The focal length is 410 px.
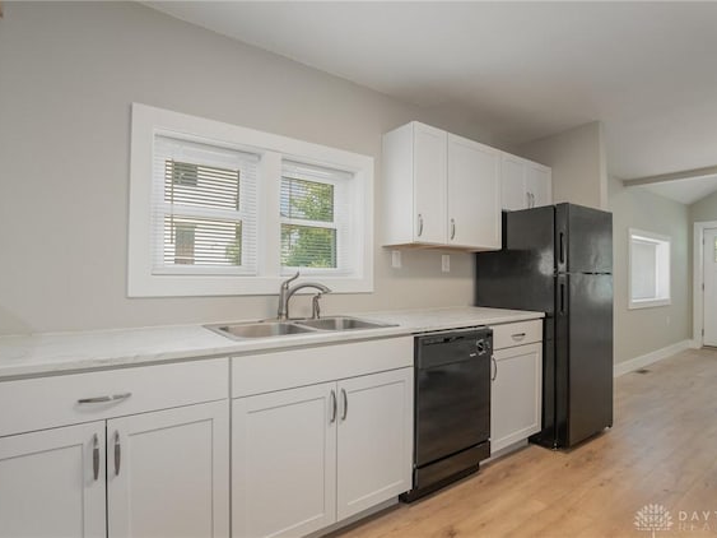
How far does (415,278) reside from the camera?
3.04 meters

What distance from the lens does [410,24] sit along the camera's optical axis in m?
2.14

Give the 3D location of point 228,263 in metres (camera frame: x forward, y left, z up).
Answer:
(2.32, 0.73, 0.03)

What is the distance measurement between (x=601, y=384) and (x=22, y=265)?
3.54 metres

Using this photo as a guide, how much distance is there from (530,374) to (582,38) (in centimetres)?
206

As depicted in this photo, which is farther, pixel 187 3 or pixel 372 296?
pixel 372 296

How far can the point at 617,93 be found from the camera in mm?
2904

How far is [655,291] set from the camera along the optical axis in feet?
19.6

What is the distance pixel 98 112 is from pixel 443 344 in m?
2.00

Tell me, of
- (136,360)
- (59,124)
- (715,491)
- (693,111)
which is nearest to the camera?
(136,360)

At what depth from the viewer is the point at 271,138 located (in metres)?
2.35

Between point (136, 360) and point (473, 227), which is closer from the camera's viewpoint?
point (136, 360)

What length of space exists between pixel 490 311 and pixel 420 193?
1.06 metres

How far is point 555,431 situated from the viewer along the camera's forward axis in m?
2.77

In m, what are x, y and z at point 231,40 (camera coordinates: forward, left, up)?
(2.25, 0.69, 1.24)

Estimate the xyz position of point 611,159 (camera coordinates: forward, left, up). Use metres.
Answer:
(4.37, -2.74, 1.18)

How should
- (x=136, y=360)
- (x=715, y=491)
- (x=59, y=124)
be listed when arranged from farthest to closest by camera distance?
1. (x=715, y=491)
2. (x=59, y=124)
3. (x=136, y=360)

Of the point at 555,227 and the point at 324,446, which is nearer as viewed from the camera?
the point at 324,446

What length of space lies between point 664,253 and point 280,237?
6.08 metres

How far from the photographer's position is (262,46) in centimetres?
233

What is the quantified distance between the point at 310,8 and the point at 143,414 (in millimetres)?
1932

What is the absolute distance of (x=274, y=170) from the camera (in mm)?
2373

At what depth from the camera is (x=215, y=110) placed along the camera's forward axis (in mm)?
2186
